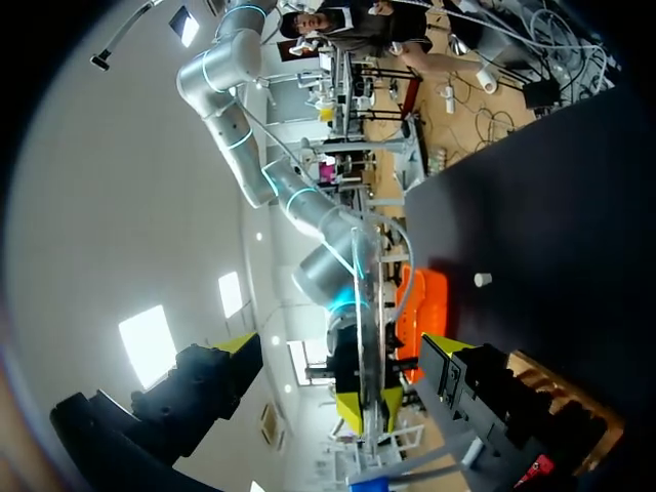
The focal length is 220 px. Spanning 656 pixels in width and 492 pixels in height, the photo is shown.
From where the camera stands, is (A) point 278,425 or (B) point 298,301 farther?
(B) point 298,301

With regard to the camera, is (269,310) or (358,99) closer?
(358,99)

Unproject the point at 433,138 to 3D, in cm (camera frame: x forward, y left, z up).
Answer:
(169.3, -87.9, 110.9)

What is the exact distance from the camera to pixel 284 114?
16.576ft

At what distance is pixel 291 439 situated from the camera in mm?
3760

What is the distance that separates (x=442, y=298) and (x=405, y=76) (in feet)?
7.006

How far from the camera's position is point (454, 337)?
42.4 centimetres

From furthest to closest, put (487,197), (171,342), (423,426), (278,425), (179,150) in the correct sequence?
(278,425)
(423,426)
(179,150)
(171,342)
(487,197)

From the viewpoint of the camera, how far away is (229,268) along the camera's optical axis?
3.103 meters

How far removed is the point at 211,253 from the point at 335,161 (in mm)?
3312

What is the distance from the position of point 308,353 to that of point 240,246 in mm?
3675

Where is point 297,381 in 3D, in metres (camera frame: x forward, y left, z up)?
(5.716, 1.251, -3.762)

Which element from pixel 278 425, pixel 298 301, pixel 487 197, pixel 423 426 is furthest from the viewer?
pixel 298 301

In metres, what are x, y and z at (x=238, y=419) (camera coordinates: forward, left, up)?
(2.227, 1.452, -2.341)

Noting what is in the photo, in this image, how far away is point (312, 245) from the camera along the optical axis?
5260mm

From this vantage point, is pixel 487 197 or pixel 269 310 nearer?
pixel 487 197

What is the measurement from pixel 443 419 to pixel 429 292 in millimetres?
379

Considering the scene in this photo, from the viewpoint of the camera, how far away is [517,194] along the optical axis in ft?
0.706

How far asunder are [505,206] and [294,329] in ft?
19.082

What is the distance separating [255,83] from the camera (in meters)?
3.815

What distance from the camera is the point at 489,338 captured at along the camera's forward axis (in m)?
0.295

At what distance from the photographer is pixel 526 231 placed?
0.209m

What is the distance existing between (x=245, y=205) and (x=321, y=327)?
11.712ft
